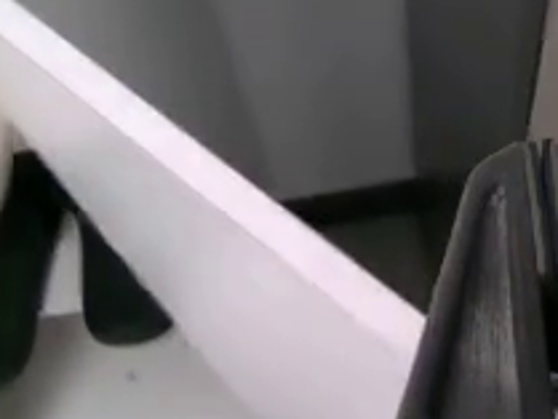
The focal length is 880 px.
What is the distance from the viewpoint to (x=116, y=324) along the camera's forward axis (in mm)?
721

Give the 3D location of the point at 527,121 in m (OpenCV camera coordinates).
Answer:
(0.125, -0.045, 0.433)

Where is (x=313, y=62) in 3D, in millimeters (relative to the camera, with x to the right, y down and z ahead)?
(37, -146, 893)

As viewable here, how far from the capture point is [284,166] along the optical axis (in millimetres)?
1072

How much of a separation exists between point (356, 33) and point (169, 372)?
398mm

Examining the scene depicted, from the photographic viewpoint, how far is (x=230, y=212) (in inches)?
9.34

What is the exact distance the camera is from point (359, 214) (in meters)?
1.177

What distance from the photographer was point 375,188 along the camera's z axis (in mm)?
1140

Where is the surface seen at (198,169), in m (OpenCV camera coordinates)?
(-0.020, -0.011, 0.244)

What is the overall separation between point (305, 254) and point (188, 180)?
0.039 meters

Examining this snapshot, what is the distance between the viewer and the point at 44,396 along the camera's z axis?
968 mm

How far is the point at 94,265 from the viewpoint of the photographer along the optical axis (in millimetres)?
751

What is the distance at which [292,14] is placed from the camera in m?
0.829

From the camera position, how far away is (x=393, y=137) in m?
1.035
